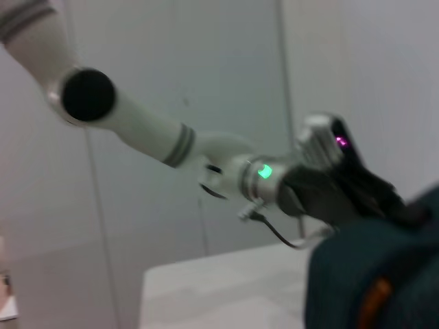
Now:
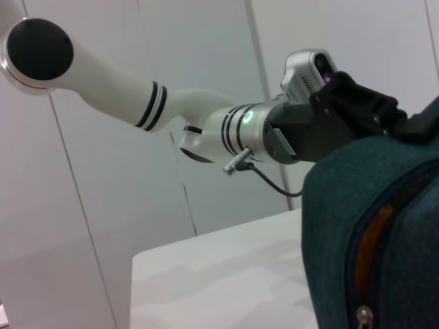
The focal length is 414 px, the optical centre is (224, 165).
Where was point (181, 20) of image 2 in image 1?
[212, 43]
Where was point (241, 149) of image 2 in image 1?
[256, 197]
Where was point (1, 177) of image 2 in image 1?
[28, 176]
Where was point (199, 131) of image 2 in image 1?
[219, 171]
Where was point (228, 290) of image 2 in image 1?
[230, 318]
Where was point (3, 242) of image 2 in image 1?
[22, 238]
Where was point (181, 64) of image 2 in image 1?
[207, 85]
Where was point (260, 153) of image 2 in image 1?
[273, 205]
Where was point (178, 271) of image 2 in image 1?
[186, 291]
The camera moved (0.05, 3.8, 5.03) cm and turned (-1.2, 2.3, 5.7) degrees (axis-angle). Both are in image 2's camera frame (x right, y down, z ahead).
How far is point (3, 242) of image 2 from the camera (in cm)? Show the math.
Same point in image 1: (22, 238)
Lens distortion: small
Without the rotation = (22, 238) rotated by (1.2, -2.3, -5.7) degrees = (10, 251)
Parallax in y = 251 - 242 = 9 px, too small to triangulate
Depth ≈ 140.1 cm
